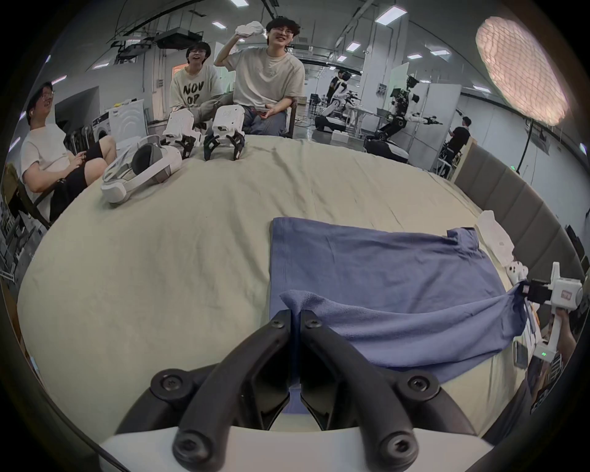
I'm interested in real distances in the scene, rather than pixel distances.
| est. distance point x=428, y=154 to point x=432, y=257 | 3.001m |
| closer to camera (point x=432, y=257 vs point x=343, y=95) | Point x=432, y=257 |
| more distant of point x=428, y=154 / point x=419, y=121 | Point x=428, y=154 |
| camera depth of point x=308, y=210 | 0.343m |
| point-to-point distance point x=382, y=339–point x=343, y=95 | 4.101m |
